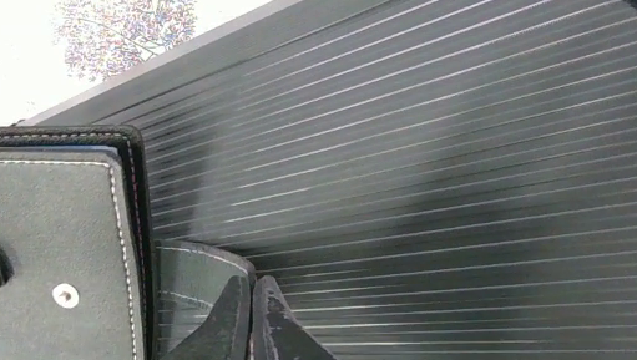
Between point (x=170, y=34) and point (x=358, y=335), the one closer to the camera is point (x=358, y=335).
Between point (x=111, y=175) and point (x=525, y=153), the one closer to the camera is point (x=525, y=153).
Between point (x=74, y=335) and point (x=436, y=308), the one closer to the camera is point (x=436, y=308).
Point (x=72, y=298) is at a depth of 16.9 cm.
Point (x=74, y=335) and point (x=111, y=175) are 6.6 cm apart.
